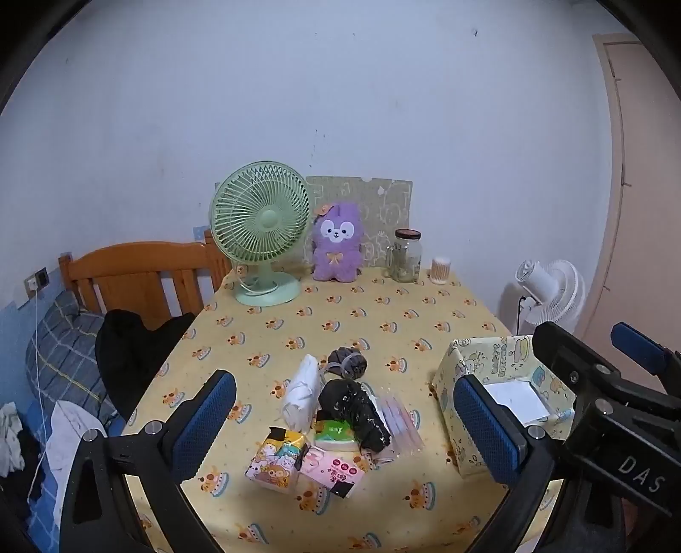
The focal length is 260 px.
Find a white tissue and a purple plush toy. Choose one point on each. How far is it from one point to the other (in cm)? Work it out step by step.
White tissue: pixel (301, 396), depth ≈ 27.1 cm
Purple plush toy: pixel (336, 231), depth ≈ 68.5 cm
Difference in the image plane ≈ 28.7 cm
Depth difference = 68.5 − 27.1 = 41.4 cm
Distance = √(difference in the image plane² + depth difference²) = √(28.7² + 41.4²) = 50.4 cm
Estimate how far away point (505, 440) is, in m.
0.063
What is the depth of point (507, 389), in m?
0.336
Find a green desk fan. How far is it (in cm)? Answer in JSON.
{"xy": [261, 206], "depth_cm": 45.7}
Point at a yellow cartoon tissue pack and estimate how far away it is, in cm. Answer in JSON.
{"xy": [275, 465], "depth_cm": 22.7}
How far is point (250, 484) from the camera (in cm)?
22.5
